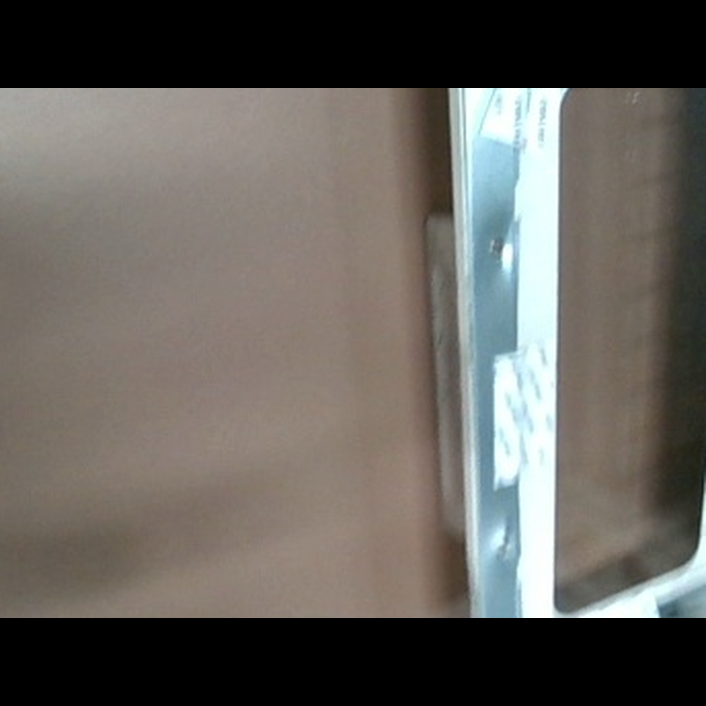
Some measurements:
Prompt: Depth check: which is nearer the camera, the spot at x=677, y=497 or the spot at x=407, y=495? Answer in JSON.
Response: {"value": "spot at x=407, y=495"}

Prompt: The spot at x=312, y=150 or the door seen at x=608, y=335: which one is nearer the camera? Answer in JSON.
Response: {"value": "spot at x=312, y=150"}

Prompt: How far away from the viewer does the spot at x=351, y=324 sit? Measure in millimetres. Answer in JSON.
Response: {"value_mm": 301}

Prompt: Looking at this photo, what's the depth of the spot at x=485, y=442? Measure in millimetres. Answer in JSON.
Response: {"value_mm": 298}

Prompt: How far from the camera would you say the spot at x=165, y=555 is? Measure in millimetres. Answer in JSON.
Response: {"value_mm": 283}

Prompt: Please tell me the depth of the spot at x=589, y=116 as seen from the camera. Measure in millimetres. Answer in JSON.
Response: {"value_mm": 336}

